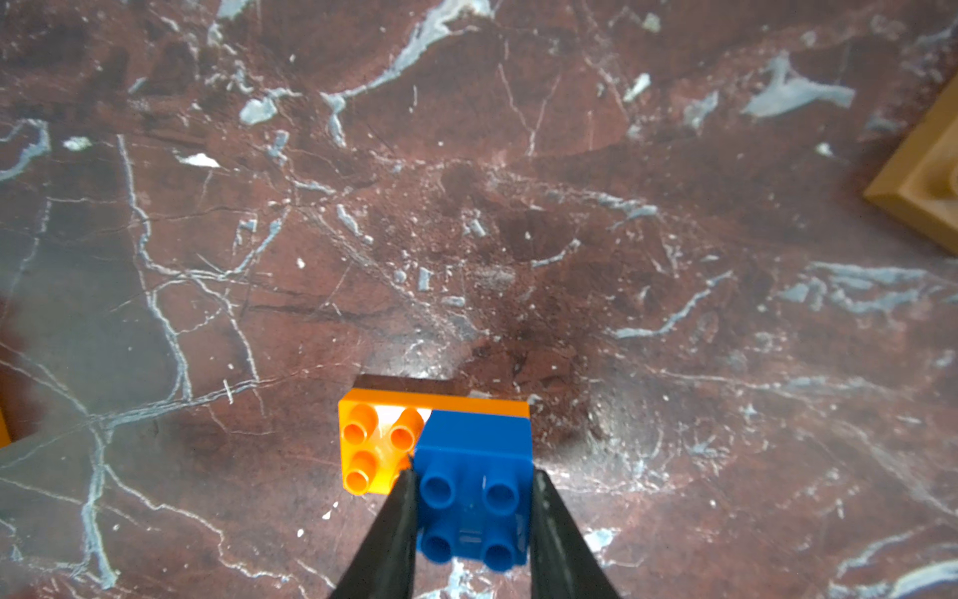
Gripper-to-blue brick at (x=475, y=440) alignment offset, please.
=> right: 0.1 cm / up: 1.1 cm
